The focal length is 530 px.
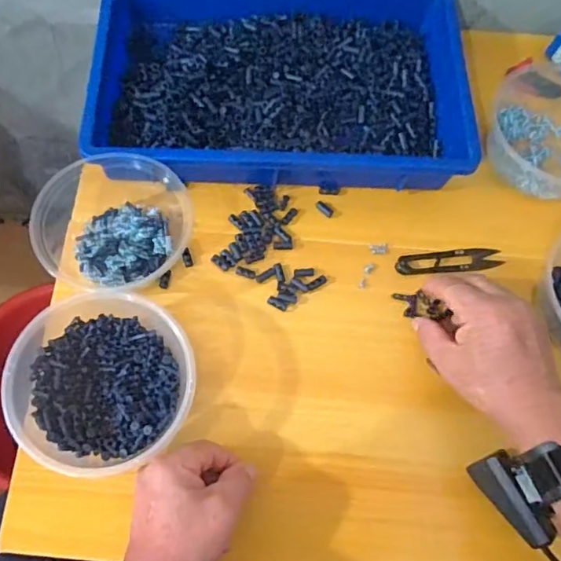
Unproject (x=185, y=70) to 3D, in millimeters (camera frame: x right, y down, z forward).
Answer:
(-100, -214, 545)

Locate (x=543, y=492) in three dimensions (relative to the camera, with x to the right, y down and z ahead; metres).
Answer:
(0.180, 0.148, 0.384)

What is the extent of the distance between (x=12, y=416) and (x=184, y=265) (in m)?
0.20

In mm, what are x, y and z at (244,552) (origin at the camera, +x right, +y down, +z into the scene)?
(-29, 214, 407)

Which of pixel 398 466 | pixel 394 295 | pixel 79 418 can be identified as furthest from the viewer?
pixel 394 295

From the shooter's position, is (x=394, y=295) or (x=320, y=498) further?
(x=394, y=295)

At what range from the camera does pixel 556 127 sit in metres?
0.60

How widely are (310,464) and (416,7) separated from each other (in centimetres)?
49.4

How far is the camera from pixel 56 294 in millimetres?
475

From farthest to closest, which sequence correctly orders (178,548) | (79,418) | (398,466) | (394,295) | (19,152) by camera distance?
(19,152), (394,295), (398,466), (79,418), (178,548)

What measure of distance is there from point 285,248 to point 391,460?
212mm

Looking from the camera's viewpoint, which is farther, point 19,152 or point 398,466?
point 19,152

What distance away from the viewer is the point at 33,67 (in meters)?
0.73

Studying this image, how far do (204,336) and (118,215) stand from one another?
0.15 meters

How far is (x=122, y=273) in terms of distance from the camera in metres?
0.48

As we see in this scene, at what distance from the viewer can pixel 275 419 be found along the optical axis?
0.45m

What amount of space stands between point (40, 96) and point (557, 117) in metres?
0.68

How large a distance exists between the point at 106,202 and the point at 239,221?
5.34 inches

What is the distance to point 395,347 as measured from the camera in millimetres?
491

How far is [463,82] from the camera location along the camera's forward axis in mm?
546

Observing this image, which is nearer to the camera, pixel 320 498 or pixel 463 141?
pixel 320 498

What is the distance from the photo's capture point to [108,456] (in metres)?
0.41

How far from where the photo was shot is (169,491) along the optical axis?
359 mm
